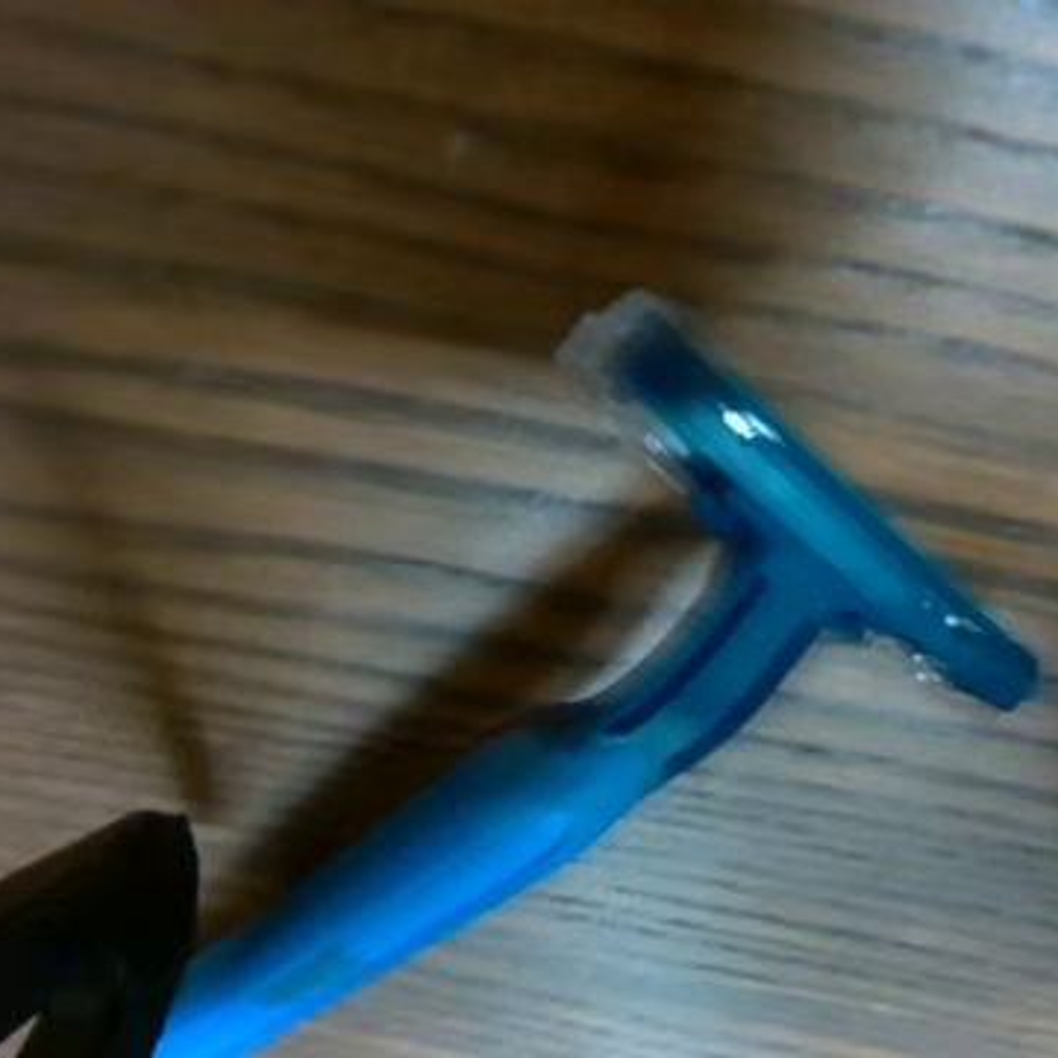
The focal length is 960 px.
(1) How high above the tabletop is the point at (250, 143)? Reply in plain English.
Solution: Measured up from the tabletop, the point at (250, 143) is at 0.0 inches.
